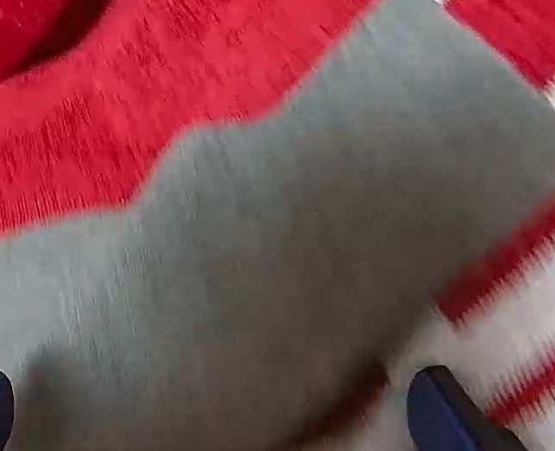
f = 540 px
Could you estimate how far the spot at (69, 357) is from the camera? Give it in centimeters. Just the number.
13.3
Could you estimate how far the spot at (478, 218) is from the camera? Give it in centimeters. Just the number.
10.7
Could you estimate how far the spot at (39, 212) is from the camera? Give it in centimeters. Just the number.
18.5
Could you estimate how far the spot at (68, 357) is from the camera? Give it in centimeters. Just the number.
13.4
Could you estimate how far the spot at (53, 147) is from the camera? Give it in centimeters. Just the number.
20.6
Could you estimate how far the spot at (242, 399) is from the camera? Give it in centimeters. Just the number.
11.7
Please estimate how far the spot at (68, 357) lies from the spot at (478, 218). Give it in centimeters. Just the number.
10.9
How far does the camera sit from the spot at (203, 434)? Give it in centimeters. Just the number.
11.6
